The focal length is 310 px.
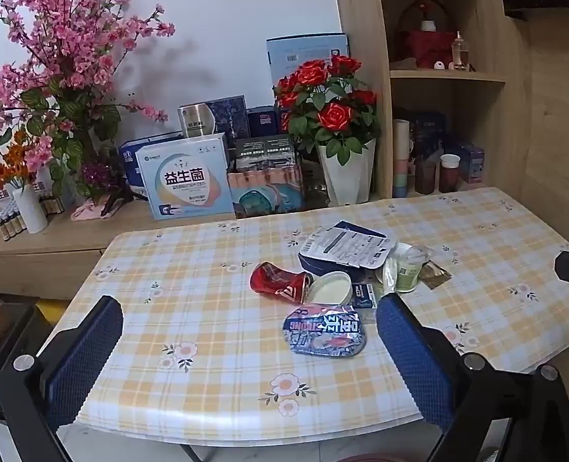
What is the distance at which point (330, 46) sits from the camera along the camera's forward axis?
89.2 cm

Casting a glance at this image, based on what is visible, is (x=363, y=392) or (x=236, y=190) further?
(x=236, y=190)

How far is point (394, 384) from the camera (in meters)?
0.38

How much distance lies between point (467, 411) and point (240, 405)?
387mm

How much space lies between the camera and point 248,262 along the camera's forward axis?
672 millimetres

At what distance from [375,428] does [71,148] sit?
120.8 centimetres

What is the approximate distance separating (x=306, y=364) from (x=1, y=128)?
1031mm

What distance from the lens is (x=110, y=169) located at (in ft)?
3.38

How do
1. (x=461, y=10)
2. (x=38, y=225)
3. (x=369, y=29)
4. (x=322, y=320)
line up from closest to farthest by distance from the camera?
(x=322, y=320), (x=369, y=29), (x=461, y=10), (x=38, y=225)

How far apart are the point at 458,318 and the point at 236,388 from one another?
373mm

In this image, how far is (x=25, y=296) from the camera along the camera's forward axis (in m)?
1.02

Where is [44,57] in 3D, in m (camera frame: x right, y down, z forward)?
(-0.741, -0.539, 0.651)

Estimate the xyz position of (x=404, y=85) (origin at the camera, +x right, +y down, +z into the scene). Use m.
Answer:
(0.457, -0.520, 1.009)

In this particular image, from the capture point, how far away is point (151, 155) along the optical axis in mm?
851

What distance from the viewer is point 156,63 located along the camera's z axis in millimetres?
959

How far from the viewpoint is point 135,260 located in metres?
0.70

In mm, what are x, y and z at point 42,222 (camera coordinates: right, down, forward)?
(-974, -17, 994)

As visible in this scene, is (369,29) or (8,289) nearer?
(369,29)

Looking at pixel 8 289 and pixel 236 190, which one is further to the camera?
pixel 8 289

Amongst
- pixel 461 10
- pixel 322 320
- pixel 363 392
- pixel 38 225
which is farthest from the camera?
pixel 38 225

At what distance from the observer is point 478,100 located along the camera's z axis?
0.86m

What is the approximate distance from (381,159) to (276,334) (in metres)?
0.59

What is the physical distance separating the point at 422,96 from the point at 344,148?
57.1 centimetres
